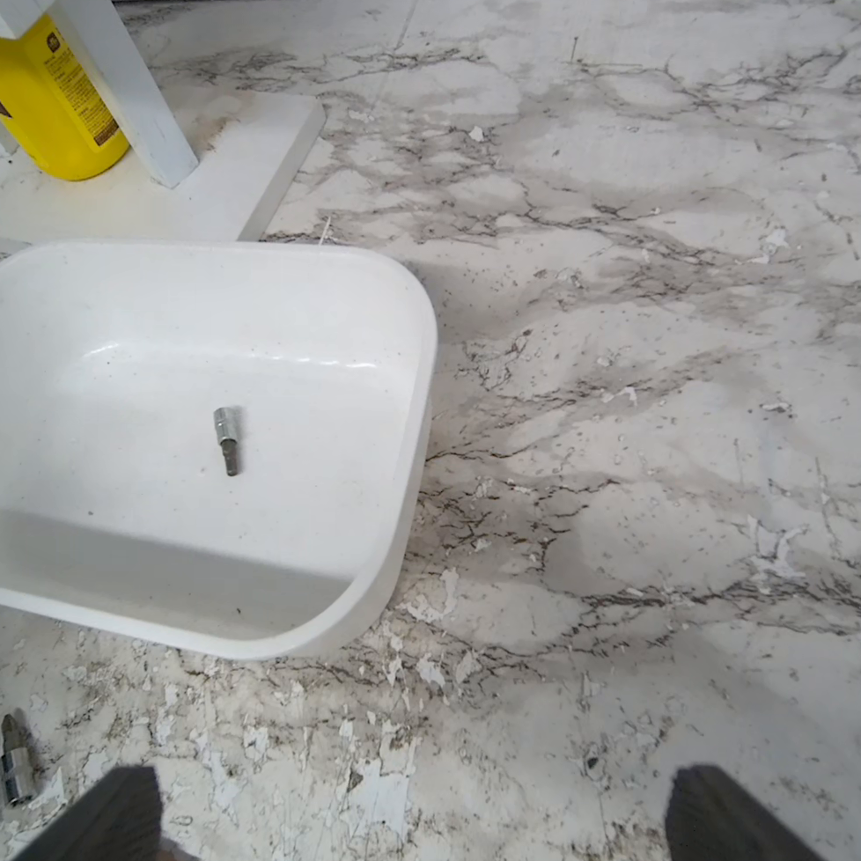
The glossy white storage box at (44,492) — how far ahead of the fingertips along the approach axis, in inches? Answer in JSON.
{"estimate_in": 8.3}
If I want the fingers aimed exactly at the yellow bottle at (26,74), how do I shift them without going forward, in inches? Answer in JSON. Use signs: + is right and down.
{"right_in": -8.1, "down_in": -4.9}
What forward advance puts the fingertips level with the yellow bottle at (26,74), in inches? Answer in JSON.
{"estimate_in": 12.4}
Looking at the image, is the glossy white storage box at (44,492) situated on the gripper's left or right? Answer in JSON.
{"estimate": "left"}
